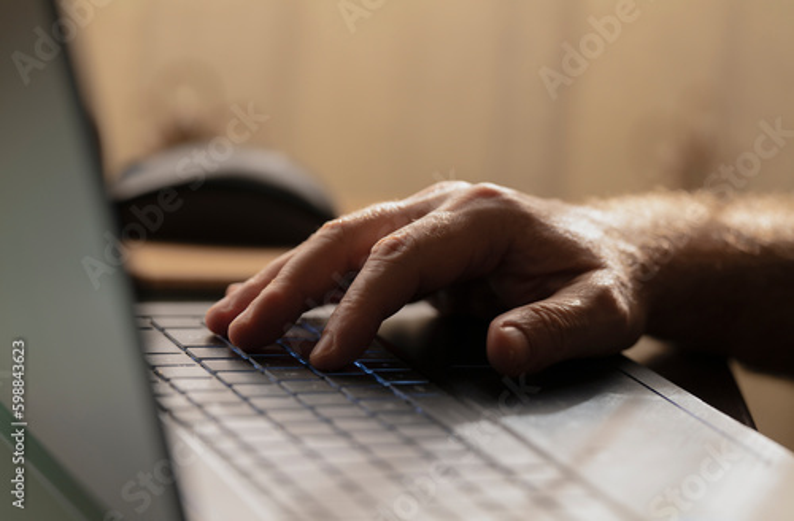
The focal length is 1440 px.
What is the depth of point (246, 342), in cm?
41.6
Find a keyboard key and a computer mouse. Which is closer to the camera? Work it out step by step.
Keyboard key: pixel (196, 337), depth ≈ 42.6 cm
Computer mouse: pixel (219, 197), depth ≈ 68.8 cm
Compare the depths: 42.6 < 68.8
Closer: keyboard key
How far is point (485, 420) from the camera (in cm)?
36.8
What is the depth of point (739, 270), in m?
0.554
